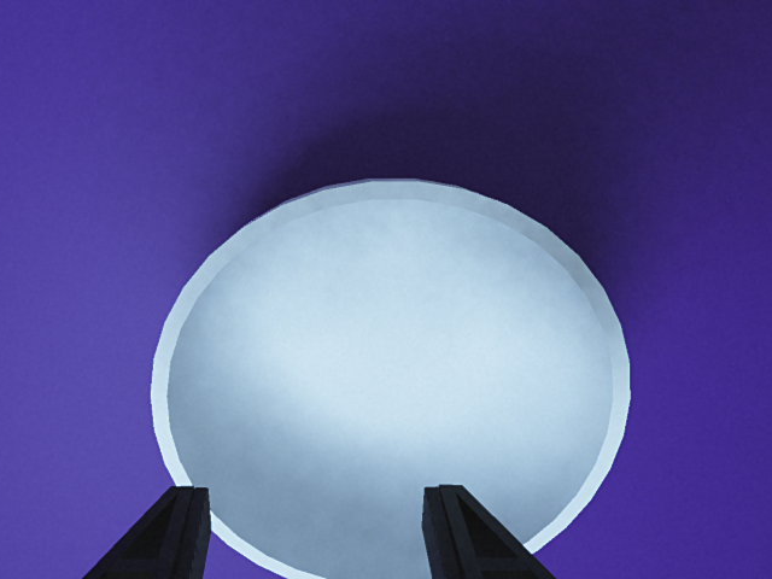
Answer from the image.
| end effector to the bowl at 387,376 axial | 4.6 centimetres |
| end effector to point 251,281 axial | 4.1 centimetres |
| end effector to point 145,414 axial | 5.1 centimetres |
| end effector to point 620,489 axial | 4.7 centimetres |
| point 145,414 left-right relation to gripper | left |
